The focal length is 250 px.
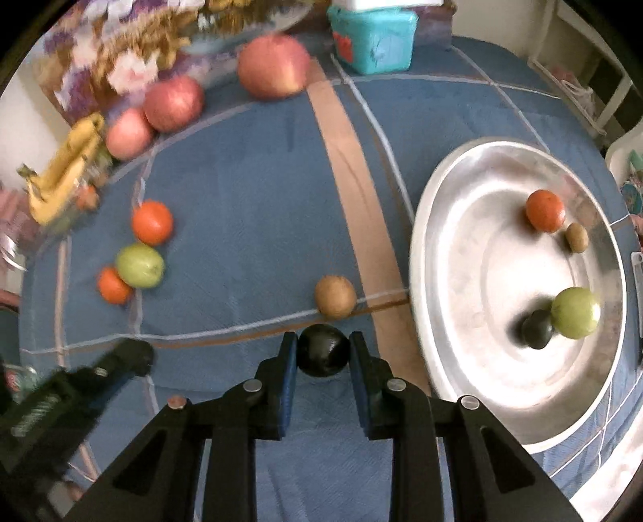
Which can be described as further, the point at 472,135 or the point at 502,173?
the point at 472,135

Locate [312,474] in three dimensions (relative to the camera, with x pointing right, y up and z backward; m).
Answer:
(-0.006, -0.139, -0.131)

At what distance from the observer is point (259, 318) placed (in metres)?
0.157

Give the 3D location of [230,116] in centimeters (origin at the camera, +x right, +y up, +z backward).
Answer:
(-9.1, 16.1, -20.1)

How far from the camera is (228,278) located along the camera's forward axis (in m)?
0.165

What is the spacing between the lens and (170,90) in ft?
0.551

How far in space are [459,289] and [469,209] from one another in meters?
0.056

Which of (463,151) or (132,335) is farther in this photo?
(132,335)

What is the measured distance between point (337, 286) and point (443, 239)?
71 millimetres

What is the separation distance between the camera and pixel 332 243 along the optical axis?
160mm

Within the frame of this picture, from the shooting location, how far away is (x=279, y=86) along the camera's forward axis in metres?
0.173

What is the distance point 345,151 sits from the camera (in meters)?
0.170

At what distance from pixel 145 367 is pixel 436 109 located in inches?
12.22

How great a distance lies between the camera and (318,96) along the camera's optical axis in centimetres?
19.0

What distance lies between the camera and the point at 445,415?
66 millimetres

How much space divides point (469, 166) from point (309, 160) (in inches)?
4.52
